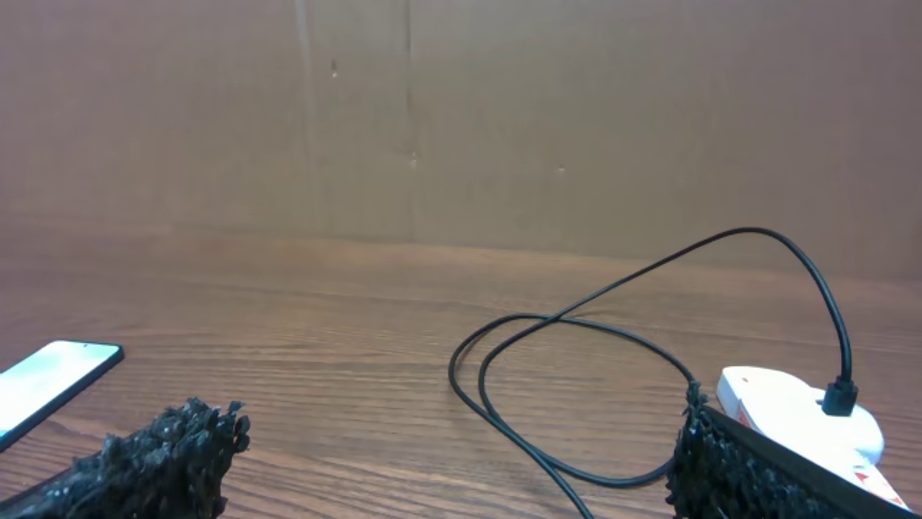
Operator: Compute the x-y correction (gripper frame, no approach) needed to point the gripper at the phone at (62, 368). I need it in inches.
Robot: Left by 13.1 inches, down by 6.9 inches.
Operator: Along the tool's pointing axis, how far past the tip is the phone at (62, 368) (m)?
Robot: 0.241 metres.
